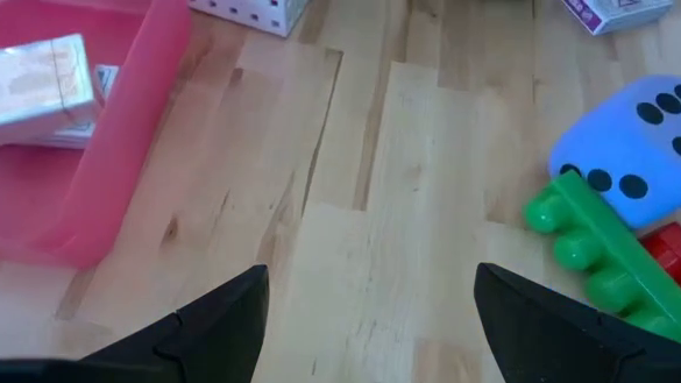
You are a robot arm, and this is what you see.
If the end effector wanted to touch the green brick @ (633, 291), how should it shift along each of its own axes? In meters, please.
0.176 m to the right, then 0.073 m down, then 0.110 m forward.
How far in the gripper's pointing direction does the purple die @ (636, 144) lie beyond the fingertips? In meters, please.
0.133 m.
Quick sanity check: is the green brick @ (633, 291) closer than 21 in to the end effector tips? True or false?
True.
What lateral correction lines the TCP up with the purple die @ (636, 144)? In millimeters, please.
170 mm to the right.
